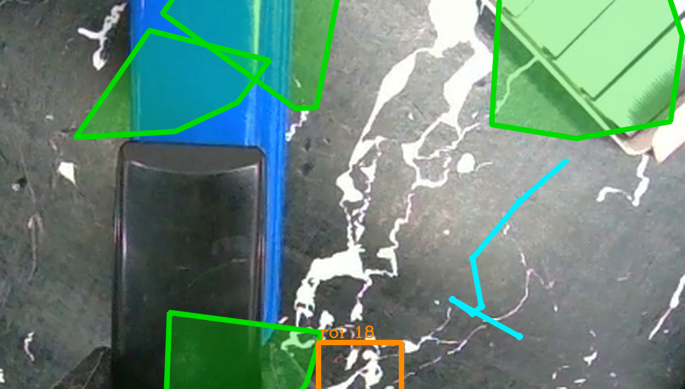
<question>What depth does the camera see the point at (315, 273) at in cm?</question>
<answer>Roughly 18.7 centimetres.</answer>
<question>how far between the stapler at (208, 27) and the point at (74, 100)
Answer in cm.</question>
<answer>Roughly 6.4 centimetres.</answer>
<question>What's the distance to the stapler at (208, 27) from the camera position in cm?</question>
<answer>Roughly 12.0 centimetres.</answer>
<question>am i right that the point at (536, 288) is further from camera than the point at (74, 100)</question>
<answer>Yep.</answer>
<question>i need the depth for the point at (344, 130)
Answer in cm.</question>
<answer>Roughly 17.6 centimetres.</answer>
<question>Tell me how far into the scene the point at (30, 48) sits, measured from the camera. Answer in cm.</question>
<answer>Roughly 16.3 centimetres.</answer>
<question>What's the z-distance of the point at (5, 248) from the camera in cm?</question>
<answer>Roughly 17.7 centimetres.</answer>
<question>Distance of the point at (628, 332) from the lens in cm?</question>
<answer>Roughly 20.0 centimetres.</answer>
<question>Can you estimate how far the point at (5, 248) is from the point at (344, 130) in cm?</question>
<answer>Roughly 9.4 centimetres.</answer>
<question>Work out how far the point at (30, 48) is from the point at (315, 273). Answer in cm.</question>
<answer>Roughly 9.0 centimetres.</answer>
